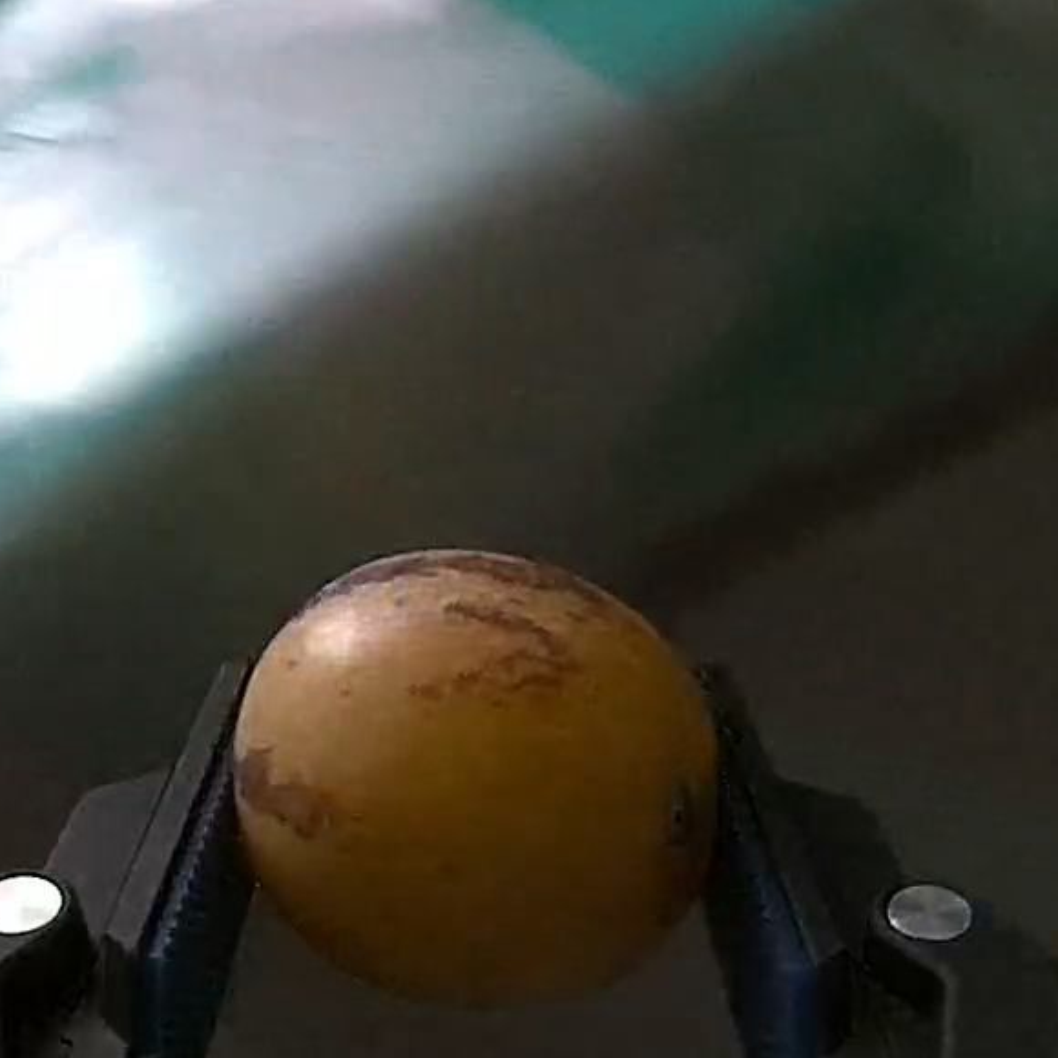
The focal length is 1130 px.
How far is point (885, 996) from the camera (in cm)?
7.1
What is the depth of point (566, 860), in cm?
8.7
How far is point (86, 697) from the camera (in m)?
0.149
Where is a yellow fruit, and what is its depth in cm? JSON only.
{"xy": [471, 752], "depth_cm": 8.8}
